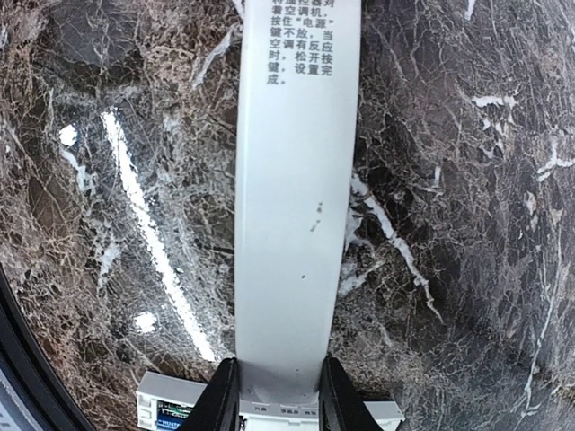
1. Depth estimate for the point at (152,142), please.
About 13.5 centimetres
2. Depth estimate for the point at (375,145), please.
About 14.3 centimetres
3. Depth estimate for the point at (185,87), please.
About 13.3 centimetres
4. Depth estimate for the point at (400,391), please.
About 16.5 centimetres
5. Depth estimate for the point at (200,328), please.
About 14.8 centimetres
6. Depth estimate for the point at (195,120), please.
About 13.5 centimetres
